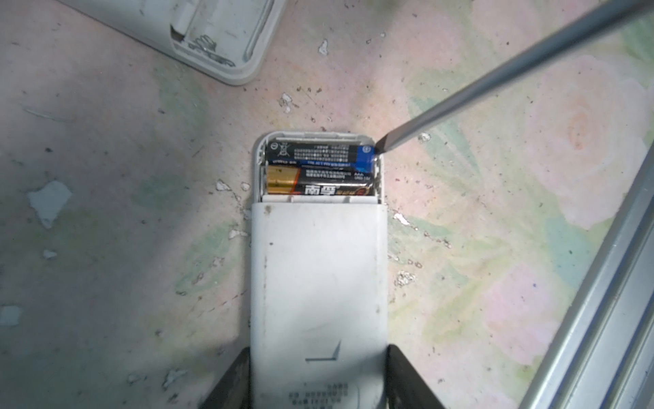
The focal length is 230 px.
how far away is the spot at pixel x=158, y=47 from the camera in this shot 9.1 centimetres from the camera.
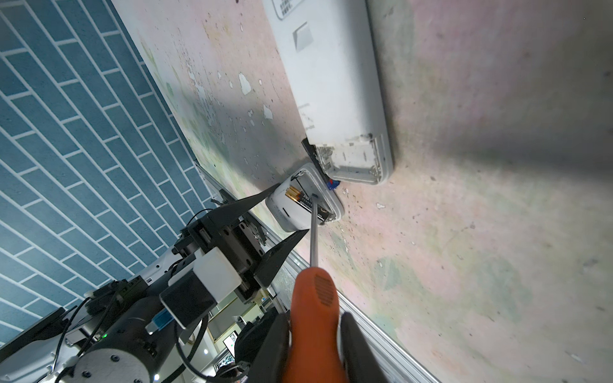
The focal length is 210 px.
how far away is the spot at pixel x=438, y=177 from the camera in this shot 10.8 centimetres from the camera.
